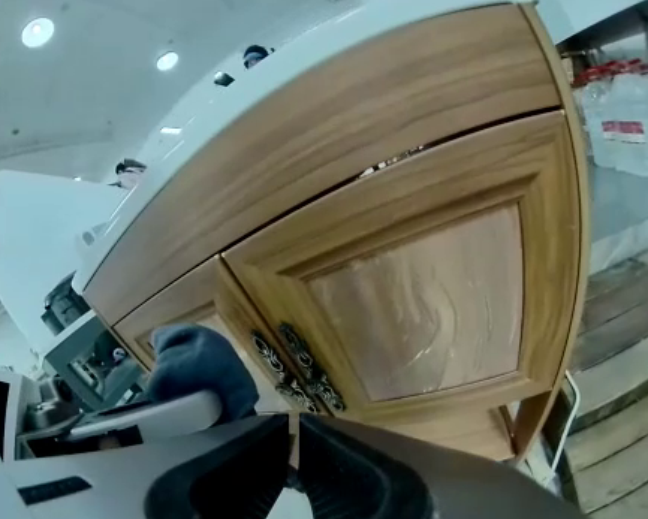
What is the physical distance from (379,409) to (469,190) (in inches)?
9.51

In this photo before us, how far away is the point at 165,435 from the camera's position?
0.289 feet

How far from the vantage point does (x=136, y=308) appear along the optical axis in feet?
0.738

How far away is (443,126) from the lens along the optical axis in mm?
126

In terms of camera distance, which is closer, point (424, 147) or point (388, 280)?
point (424, 147)

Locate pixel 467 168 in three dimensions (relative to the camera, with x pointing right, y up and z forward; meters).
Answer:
(0.089, 0.059, 0.132)

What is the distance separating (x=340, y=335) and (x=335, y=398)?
0.085 m

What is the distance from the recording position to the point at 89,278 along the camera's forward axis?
219 millimetres

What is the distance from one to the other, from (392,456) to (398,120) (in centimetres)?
16.4

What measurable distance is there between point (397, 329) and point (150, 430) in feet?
0.658

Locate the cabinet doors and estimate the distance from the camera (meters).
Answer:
(412, 296), 0.179 meters

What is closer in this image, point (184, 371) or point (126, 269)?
point (184, 371)

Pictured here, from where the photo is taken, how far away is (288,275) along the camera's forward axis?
0.590 feet

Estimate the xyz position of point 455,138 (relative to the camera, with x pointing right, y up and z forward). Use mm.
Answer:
(80, 76, 128)

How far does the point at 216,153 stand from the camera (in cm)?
14.9

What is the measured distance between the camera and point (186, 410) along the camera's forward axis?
0.345ft

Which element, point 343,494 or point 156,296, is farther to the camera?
point 156,296

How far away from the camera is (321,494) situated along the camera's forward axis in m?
0.065
